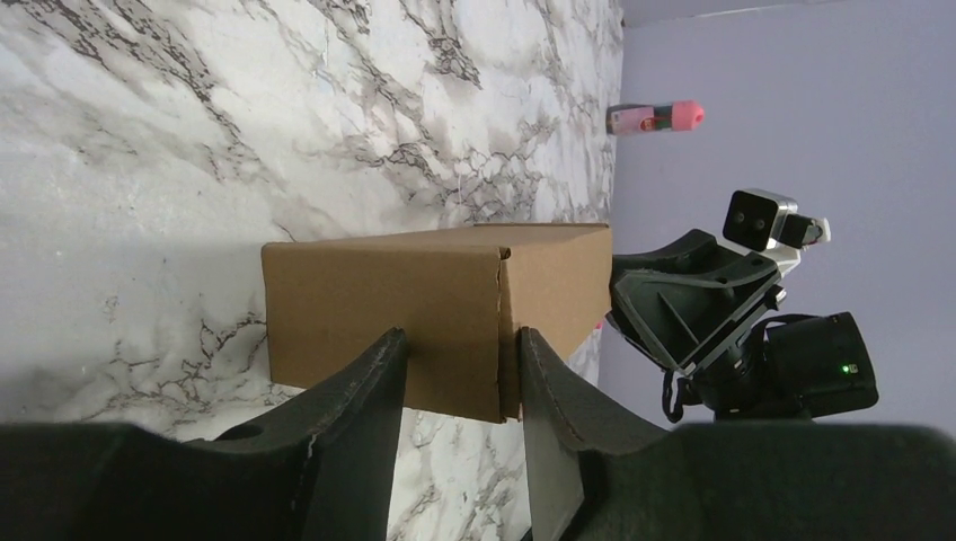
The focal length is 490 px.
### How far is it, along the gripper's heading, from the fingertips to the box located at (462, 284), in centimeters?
0.8 cm from the fingertips.

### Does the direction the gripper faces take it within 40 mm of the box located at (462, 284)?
Yes

